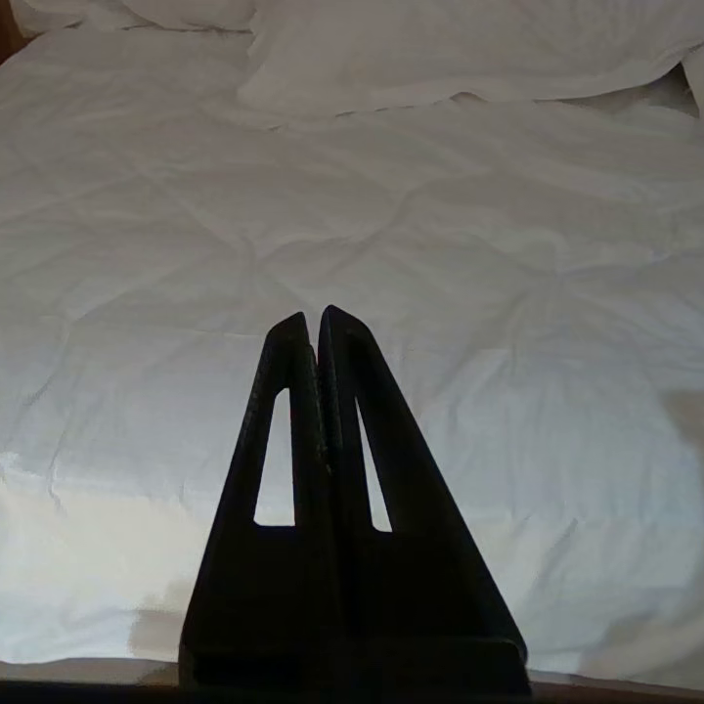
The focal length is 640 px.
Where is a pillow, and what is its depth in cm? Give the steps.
Pixel: (350, 55)
Opposite edges: (251, 58), (681, 58)
Span in the image = 681 - 251 = 430 px
True span ~ 59.5 cm
Depth = focal length * true span / span in the image = 640 * 59.5 / 430 = 88.6 cm
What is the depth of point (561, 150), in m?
0.81
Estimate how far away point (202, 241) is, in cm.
68.5
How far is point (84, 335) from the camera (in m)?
0.58
